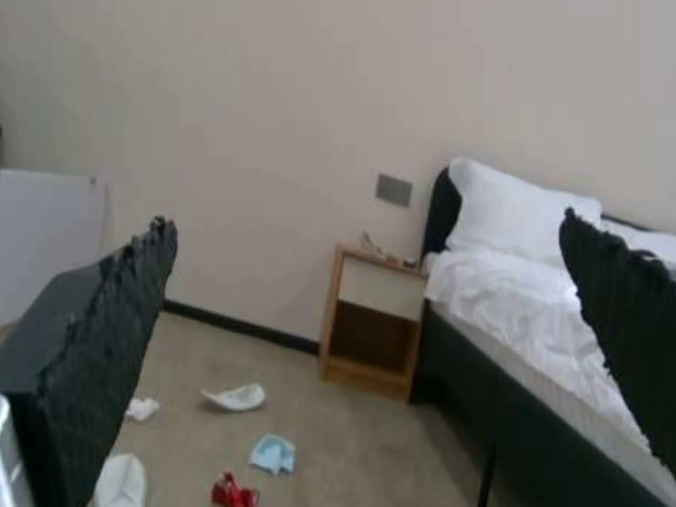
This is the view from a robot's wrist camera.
### From where this photo was taken, how far away is the point at (519,152), in m?
2.39 m

### How far away from the viewer does the point at (37,133) sit, in m?
2.20 m

### Distance between the point at (460,214) and the point at (217,85) please
(in m)
1.24 m

### How far away from the viewer does the point at (367,160) sit, in m?
2.34 m

### checking depth order, the point at (274,176) or the point at (571,450) nearer the camera?
The point at (571,450)

### Tell me the distance between the camera and the point at (460,214). (in m)
2.21 m

### How far is the point at (217,85) from me, looking through this camera, in m?
2.25 m

